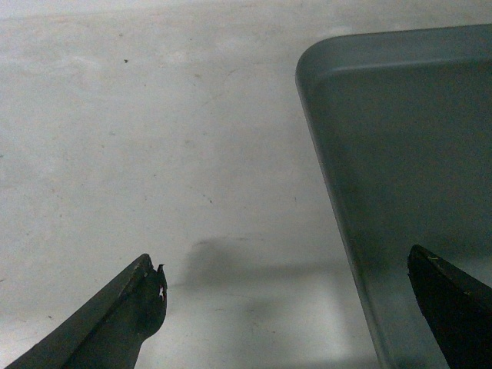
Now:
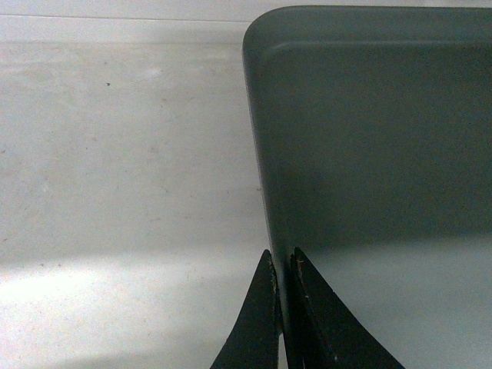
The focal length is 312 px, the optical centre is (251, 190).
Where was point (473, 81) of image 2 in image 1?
out of view
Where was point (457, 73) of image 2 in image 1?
out of view
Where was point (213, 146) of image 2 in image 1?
[267, 134]
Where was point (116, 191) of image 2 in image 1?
[143, 204]
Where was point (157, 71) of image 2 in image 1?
[186, 39]
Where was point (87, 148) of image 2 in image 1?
[103, 146]
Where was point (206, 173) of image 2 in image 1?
[262, 172]
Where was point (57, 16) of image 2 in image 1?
out of view
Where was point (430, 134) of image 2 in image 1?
out of view
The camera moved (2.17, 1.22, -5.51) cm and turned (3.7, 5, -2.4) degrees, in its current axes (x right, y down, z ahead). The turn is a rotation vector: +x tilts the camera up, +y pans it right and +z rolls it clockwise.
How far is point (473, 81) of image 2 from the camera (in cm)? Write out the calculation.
In image 1: out of view, so can't triangulate
Estimated depth ≈ 16.5 cm
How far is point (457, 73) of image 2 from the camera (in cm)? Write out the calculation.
In image 1: out of view, so can't triangulate
Estimated depth ≈ 16.6 cm
